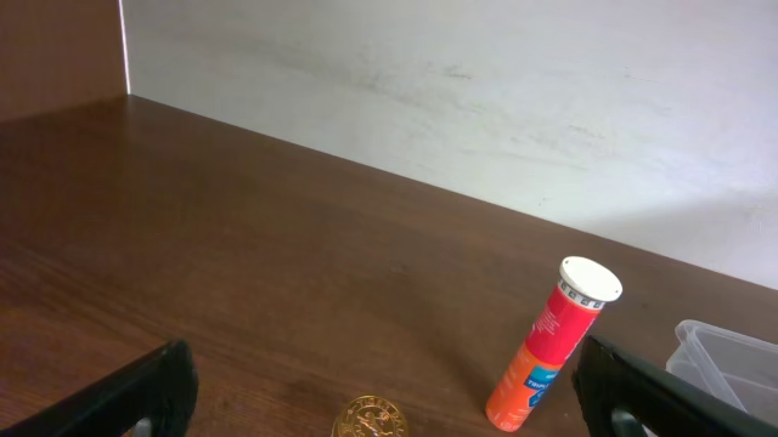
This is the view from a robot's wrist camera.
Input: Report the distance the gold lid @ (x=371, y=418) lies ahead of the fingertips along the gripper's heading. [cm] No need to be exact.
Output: 11
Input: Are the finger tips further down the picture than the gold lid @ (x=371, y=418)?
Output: no
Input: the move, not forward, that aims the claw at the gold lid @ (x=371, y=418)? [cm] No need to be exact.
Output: 1 left, then 16 down
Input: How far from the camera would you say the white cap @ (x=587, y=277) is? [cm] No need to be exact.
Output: 21
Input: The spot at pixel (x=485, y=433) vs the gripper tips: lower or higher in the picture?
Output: lower
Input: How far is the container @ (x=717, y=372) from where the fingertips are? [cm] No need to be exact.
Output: 25
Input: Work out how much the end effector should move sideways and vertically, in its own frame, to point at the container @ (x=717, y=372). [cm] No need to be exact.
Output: 20 right, then 11 down
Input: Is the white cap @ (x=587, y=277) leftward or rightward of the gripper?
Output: right
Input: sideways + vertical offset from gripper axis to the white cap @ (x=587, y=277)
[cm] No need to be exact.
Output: 11 right, then 5 down
